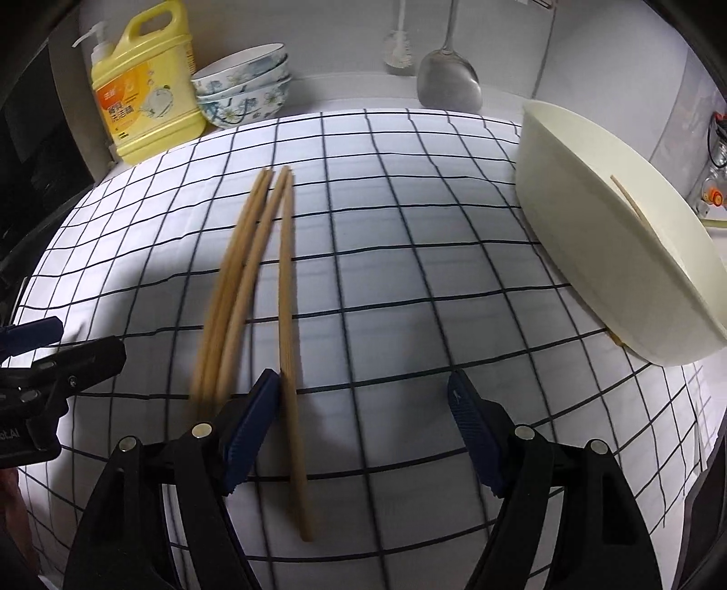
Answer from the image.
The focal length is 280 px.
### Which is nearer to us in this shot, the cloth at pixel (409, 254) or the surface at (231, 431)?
The surface at (231, 431)

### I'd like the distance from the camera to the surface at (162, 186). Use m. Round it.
Approximately 0.20 metres

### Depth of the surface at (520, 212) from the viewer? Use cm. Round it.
Approximately 19 centimetres

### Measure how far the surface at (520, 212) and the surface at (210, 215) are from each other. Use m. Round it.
Approximately 0.24 metres

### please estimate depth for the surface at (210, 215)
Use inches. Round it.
Approximately 7 inches

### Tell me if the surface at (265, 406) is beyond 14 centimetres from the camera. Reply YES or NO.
NO

